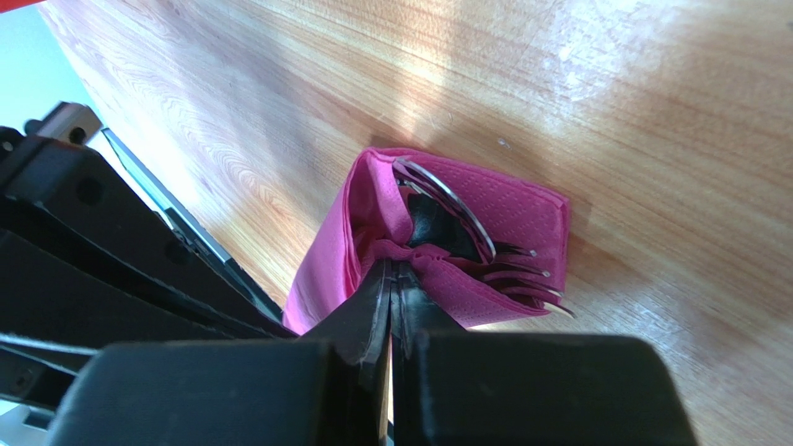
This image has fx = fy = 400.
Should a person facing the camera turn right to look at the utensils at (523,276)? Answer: No
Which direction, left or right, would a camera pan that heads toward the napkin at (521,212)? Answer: Right
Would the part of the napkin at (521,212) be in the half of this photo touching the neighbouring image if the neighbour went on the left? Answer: No
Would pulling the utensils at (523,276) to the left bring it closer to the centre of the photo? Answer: Yes
